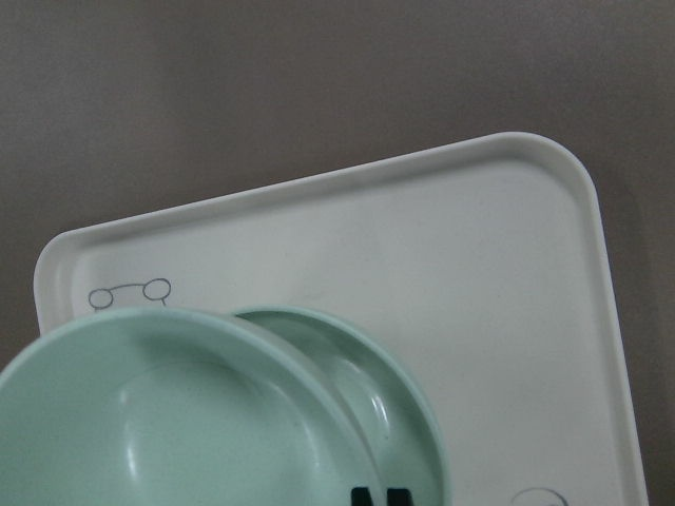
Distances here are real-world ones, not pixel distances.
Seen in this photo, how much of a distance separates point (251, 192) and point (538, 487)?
19.2 cm

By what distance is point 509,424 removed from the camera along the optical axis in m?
0.22

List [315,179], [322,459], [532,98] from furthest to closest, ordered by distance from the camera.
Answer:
1. [315,179]
2. [532,98]
3. [322,459]

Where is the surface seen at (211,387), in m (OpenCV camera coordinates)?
(-0.052, 0.055, 0.199)

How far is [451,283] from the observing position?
22.5cm

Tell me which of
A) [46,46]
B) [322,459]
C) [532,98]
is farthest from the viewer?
[46,46]

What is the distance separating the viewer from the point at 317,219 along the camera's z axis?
245 mm

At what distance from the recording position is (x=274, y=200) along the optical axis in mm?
249

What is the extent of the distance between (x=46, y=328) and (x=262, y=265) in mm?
148

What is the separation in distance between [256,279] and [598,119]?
17.6cm

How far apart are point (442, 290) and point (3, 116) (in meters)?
0.30

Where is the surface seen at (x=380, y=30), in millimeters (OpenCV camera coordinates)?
(20, -106, 232)

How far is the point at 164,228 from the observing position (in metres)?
0.27

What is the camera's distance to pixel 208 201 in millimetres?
256

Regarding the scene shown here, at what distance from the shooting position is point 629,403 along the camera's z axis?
0.655 ft

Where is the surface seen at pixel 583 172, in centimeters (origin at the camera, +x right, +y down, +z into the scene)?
(9.9, -3.2, 19.8)

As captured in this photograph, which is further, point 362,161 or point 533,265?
point 362,161

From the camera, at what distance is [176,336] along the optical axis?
19.0 cm

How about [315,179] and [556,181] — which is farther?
[315,179]

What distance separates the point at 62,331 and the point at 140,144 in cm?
13.4

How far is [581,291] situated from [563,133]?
0.07 metres

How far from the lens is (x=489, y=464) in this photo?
0.728 feet

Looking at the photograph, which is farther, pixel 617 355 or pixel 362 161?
pixel 362 161
